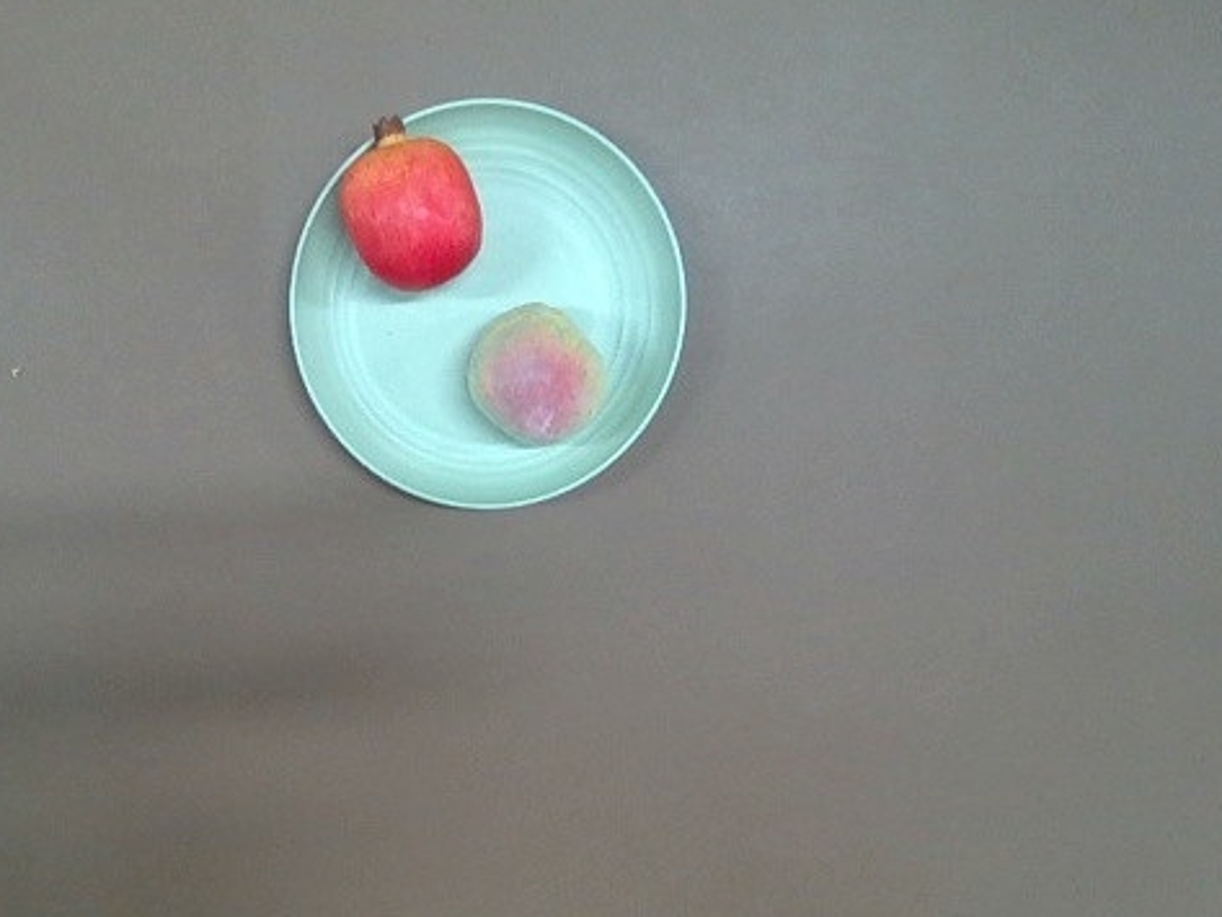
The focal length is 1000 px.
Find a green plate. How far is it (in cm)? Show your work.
Pixel: (579, 238)
Endpoints: (345, 446), (628, 163)
Size in the image = √((628 − 345)² + (446 − 163)²) = 400 px
True size ≈ 22.8 cm
Depth = focal length × true size ÷ size in the image = 1000 × 22.8 ÷ 400 = 57.0 cm
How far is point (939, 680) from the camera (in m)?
0.649
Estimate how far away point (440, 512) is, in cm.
62.2
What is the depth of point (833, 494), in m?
0.619
